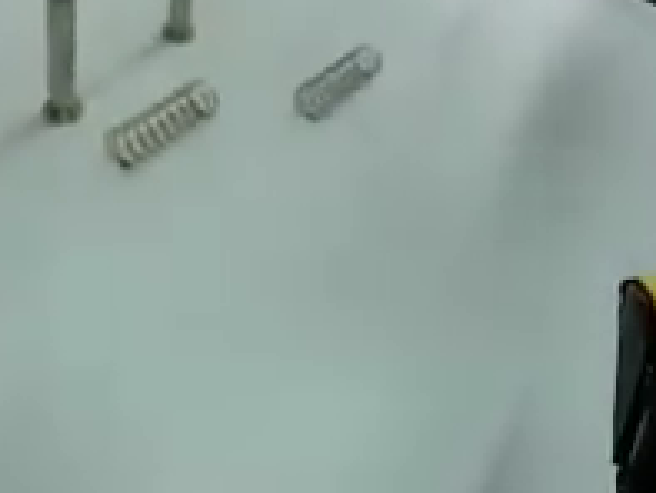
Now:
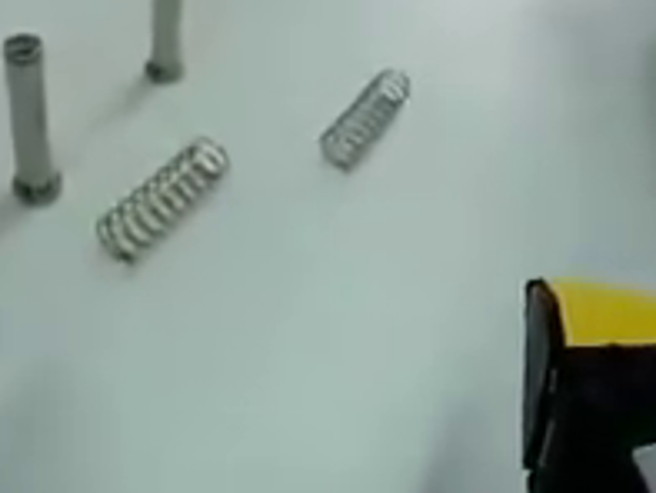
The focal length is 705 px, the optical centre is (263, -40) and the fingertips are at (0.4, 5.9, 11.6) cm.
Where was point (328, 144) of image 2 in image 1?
[301, 98]
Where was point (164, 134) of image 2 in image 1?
[170, 79]
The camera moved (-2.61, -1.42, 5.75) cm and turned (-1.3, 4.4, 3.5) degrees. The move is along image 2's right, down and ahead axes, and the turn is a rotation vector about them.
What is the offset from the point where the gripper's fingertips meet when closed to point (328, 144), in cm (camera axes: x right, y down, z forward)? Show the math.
Same point in image 1: (301, 98)
Lens distortion: small
Corrected for the turn = (301, 98) rotated by (1.3, -4.4, -3.5) degrees = (255, 80)
Parallax in x = 255 − 328 = -73 px
Pixels from centre = 255 − 263 = -8 px
Depth = (focal length × move right − pixels from centre × move ahead) / parallax = (705 × (-2.61) − (-8) × 5.75) / (-73) = (-1840.05 − (-46)) / (-73) = -1794.05 / (-73) = 24.6 cm
Right of the camera ≈ 2.3 cm
Down from the camera ≈ 6.6 cm
From the fingertips = (right, down, depth) − fingertips = (2.3, 6.6, 24.6) − (0.4, 5.9, 11.6) = (1.9, 0.7, 13.0) cm
Between the fingers? no
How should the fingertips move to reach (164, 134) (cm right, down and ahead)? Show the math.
Same point in image 1: (170, 79)
Lens distortion: small
Corrected for the turn = (170, 79) rotated by (1.3, -4.4, -3.5) degrees = (122, 71)
Parallax in y = 71 − 134 = -63 px
Pixels from centre = 71 − (-40) = 111 px
Depth = (focal length × move down − pixels from centre × move ahead) / parallax = (705 × (-1.42) − 111 × 5.75) / (-63) = (-1001.1 − 638.25) / (-63) = -1639.35 / (-63) = 26.0 cm
Right of the camera ≈ -3.7 cm
Down from the camera ≈ 6.6 cm
From the fingertips = (right, down, depth) − fingertips = (-3.7, 6.6, 26.0) − (0.4, 5.9, 11.6) = (-4.1, 0.7, 14.4) cm
Between the fingers? no
